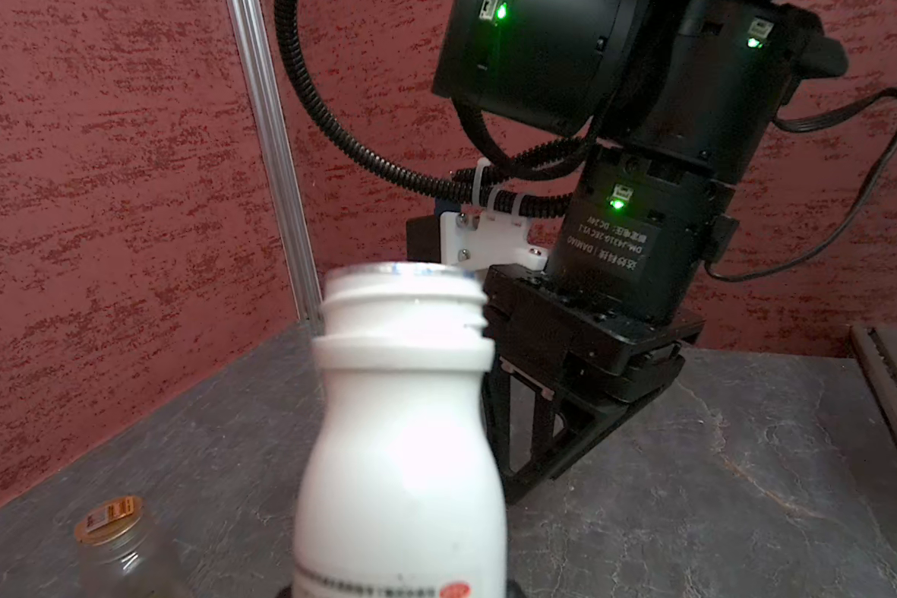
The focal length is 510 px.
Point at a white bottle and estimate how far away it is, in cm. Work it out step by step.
Pixel: (399, 505)
Opposite edges: (295, 520), (505, 523)
Span in pixels = sqrt((505 - 295)^2 + (523 - 520)^2) = 210 px
Physical span: about 3.1 cm
Depth = focal length * physical span / span in pixels = 510 * 3.1 / 210 = 7.5 cm
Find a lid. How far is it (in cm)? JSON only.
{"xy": [111, 518], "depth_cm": 29.6}
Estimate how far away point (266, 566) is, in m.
0.375
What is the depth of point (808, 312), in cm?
55.5
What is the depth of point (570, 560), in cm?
33.7
